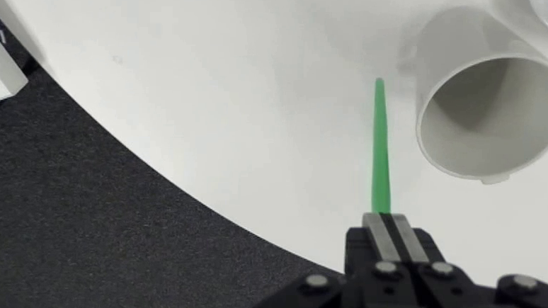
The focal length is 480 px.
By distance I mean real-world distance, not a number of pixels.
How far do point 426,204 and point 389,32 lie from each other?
183mm

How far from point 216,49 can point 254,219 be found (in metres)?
0.190

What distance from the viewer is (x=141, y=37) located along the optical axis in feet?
1.298

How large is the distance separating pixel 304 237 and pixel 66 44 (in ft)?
0.946

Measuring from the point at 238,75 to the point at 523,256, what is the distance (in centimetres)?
35.3

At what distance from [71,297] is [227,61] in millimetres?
1744

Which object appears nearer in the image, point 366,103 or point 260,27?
point 260,27

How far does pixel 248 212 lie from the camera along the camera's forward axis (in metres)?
0.499

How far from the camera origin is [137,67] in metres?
0.412

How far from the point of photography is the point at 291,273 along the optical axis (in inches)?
65.90

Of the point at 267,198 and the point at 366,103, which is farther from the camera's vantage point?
the point at 267,198

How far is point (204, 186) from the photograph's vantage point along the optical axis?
483 mm

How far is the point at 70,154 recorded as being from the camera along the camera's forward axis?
1422 millimetres

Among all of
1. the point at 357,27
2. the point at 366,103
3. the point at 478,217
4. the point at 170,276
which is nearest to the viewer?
the point at 357,27

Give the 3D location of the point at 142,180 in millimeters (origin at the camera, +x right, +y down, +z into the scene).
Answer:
(-391, 80, 1462)

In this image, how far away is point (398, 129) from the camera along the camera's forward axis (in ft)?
1.378

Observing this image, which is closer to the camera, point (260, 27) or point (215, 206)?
point (260, 27)

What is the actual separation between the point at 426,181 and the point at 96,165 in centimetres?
119.0

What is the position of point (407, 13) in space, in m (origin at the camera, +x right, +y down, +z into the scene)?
(0.098, -0.103, 0.360)

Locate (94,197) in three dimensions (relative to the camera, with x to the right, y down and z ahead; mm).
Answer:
(-556, 136, 1521)

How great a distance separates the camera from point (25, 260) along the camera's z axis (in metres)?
1.733

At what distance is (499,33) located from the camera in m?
0.293

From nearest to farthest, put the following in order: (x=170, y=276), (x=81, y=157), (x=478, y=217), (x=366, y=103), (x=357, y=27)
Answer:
1. (x=357, y=27)
2. (x=366, y=103)
3. (x=478, y=217)
4. (x=81, y=157)
5. (x=170, y=276)
